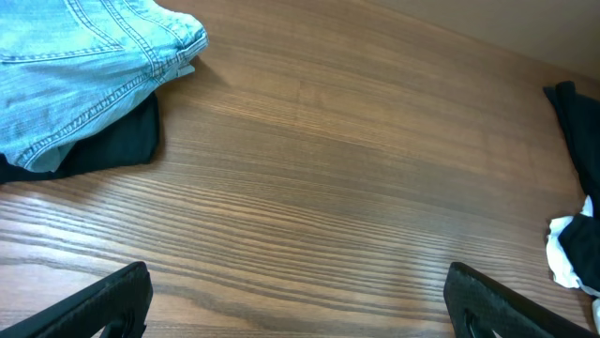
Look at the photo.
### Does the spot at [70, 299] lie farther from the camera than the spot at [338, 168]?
no

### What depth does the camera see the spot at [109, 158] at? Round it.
0.34 m

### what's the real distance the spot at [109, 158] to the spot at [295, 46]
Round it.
0.35 m

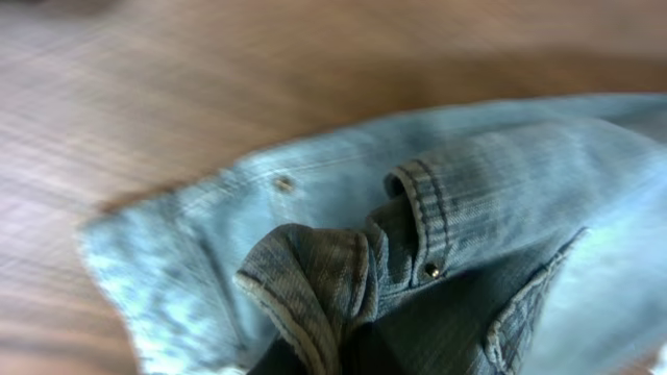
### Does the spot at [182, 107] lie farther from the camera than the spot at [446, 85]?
no

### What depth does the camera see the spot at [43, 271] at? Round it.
0.16 m

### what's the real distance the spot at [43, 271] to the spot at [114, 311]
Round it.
0.04 m

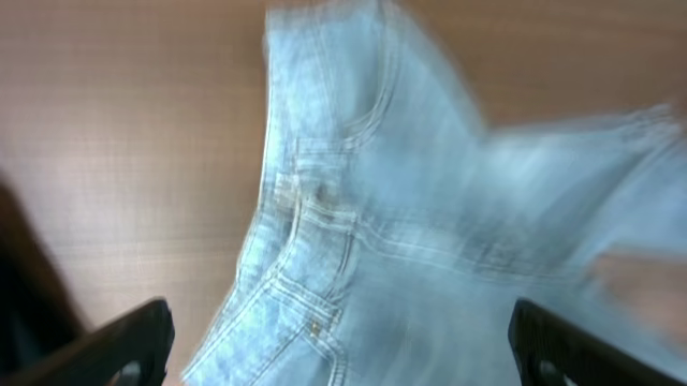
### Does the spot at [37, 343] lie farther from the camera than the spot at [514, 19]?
no

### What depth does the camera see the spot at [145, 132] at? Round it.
0.27 m

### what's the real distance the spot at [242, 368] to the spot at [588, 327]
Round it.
0.29 m

